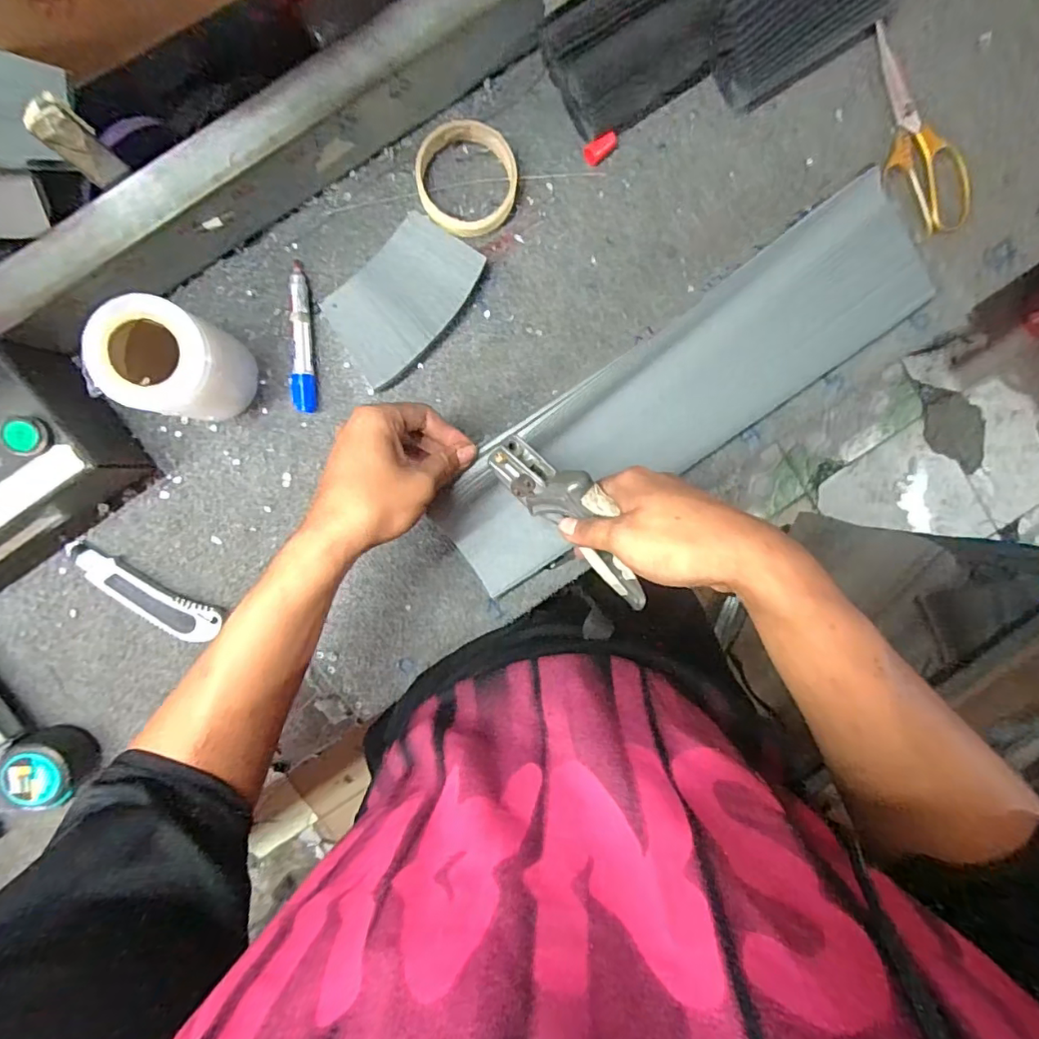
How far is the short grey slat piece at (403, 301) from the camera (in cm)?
47.8
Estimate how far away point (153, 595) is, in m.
0.476
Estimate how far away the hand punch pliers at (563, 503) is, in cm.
41.7
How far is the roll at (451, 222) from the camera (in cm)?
47.6
